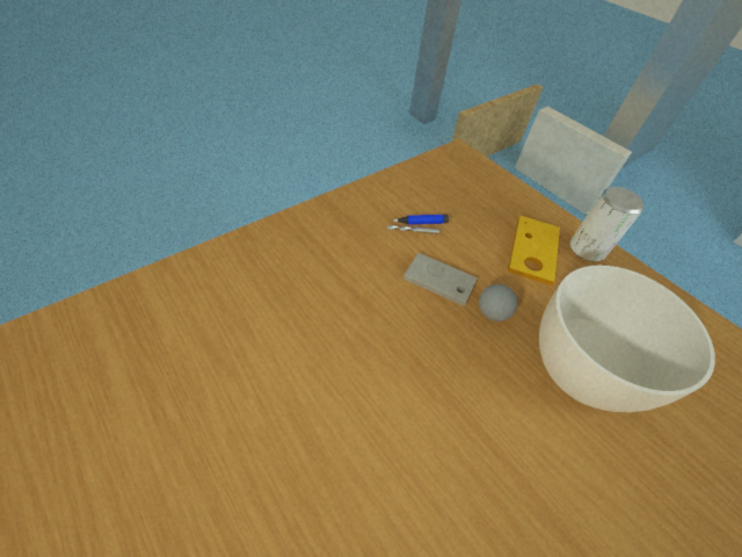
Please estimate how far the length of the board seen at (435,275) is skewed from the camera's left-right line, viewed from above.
about 28°
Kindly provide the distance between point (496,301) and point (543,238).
about 22.8 cm
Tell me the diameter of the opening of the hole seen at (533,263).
about 3.3 cm
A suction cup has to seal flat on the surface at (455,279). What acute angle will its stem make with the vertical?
about 0°
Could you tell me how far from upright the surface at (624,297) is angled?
about 7°
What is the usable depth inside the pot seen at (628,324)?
about 9.9 cm
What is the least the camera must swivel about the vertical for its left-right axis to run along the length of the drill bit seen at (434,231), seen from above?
about 3°
